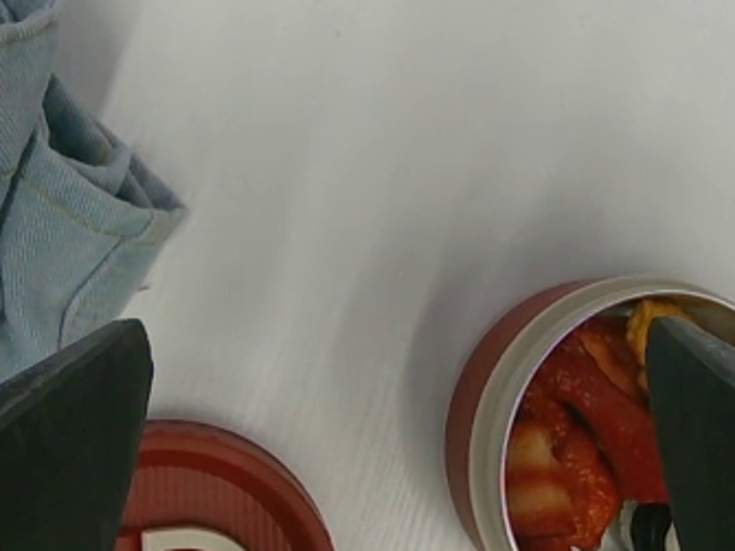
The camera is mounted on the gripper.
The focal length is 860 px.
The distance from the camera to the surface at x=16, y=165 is twenty-two centimetres.
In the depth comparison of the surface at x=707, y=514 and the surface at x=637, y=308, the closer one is the surface at x=707, y=514.
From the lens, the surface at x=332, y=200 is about twenty-nine centimetres away.
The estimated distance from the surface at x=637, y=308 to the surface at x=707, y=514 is seventeen centimetres.
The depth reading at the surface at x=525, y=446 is twenty-six centimetres.
